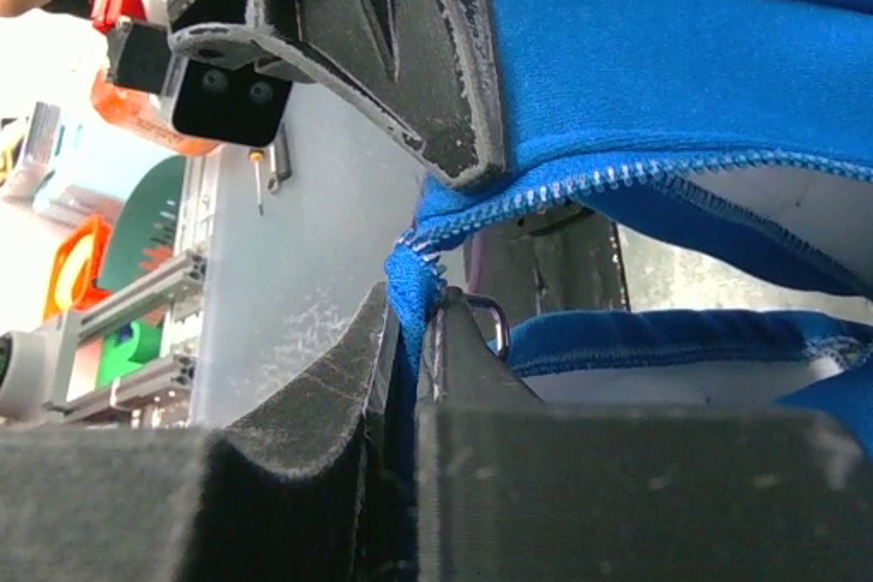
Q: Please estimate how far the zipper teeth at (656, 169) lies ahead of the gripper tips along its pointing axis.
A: Approximately 8 millimetres
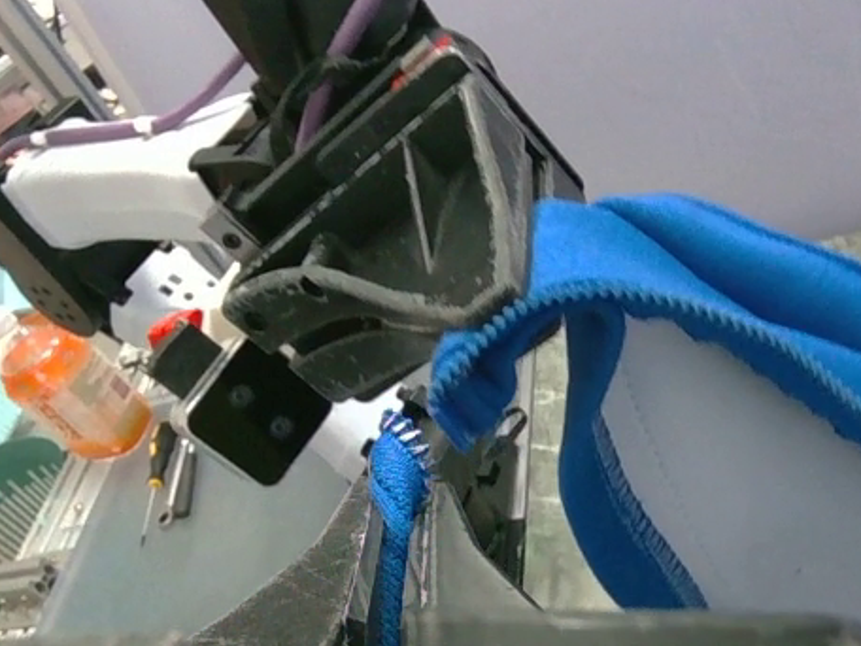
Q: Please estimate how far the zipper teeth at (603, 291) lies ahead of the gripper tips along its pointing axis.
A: Approximately 38 millimetres
